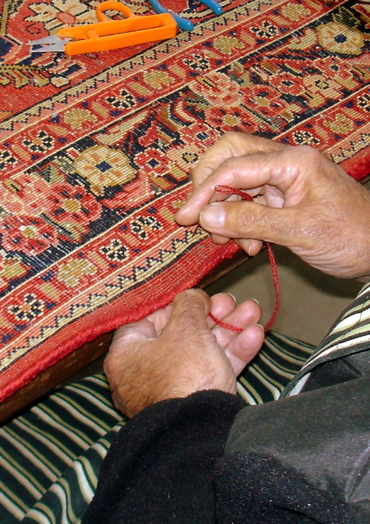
The segment joining the orange plastic handle @ (117,31) and the surface at (181,431) has a length of 347 millimeters.
The range from the camera to the surface at (90,32) is 712 millimeters.
Of the orange plastic handle @ (117,31) and the surface at (181,431), the camera is closer to the surface at (181,431).
Looking through the camera, the surface at (129,261) is about 631 millimeters away.
The image puts the surface at (56,62) at a depth of 707 millimeters.
